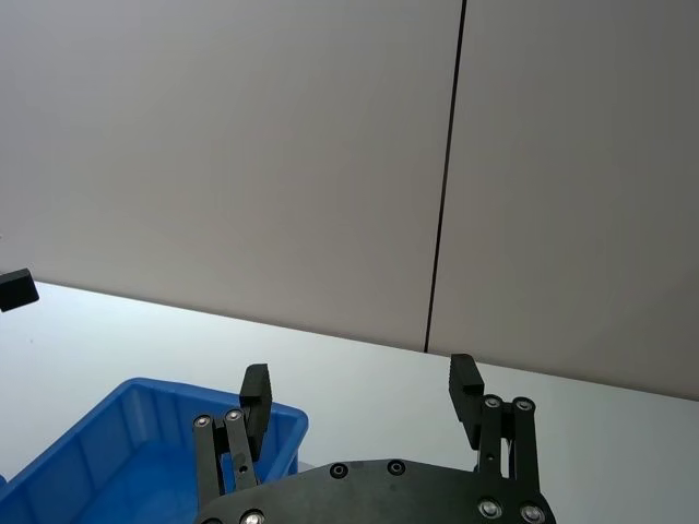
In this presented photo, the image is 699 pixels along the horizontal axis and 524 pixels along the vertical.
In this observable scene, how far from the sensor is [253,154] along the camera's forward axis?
1.813 feet

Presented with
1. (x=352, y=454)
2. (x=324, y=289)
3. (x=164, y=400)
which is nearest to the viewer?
(x=164, y=400)

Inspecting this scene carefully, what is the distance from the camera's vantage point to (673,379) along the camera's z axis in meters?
0.505

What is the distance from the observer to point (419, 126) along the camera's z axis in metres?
0.482

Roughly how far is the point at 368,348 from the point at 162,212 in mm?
358

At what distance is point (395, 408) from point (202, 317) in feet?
1.059

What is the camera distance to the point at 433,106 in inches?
18.51

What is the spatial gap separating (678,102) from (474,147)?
18.9cm

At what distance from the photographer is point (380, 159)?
509 mm

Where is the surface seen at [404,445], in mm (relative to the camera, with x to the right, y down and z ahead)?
(57, 184, 430)

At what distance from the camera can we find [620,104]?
0.419m

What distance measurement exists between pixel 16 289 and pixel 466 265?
44.1 cm

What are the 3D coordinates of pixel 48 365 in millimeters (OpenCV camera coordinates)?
(-371, 127, 528)

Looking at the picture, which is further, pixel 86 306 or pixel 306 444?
pixel 86 306

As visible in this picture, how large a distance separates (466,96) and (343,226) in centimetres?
21.1

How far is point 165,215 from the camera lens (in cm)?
62.8

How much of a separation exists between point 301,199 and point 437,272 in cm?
19.7

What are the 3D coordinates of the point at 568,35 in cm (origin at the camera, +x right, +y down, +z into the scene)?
(21.3, -22.0, 41.1)

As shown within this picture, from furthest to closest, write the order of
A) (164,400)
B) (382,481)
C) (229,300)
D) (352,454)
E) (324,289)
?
1. (229,300)
2. (324,289)
3. (352,454)
4. (164,400)
5. (382,481)

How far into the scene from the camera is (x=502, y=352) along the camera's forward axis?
557 millimetres

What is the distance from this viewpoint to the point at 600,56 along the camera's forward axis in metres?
0.409

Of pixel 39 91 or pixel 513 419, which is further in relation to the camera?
pixel 39 91

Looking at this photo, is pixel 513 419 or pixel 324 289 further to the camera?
pixel 324 289
